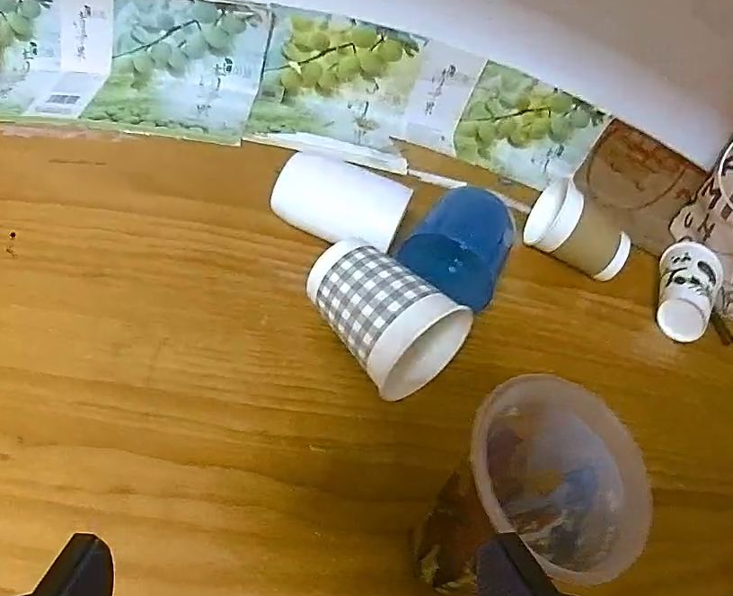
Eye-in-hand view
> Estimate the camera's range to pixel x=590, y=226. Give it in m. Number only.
0.445
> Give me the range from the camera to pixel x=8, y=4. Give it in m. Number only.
0.408
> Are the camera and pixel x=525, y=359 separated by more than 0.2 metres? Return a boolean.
true
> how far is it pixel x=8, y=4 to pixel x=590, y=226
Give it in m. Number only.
0.582
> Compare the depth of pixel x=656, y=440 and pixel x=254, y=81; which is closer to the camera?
pixel x=656, y=440
